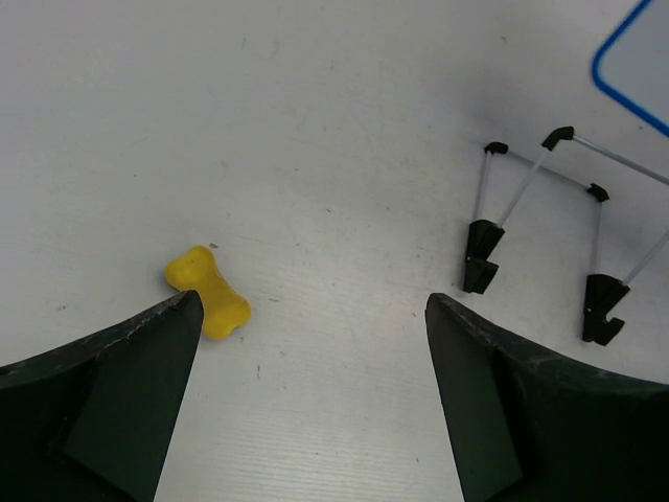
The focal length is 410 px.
For alignment with the whiteboard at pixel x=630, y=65, the direction of travel is right.
The side offset from the fingertips to the small yellow eraser works out to 0.097 metres left.
Only counting the approach direction, the small yellow eraser is forward of the fingertip plane by 0.107 metres.
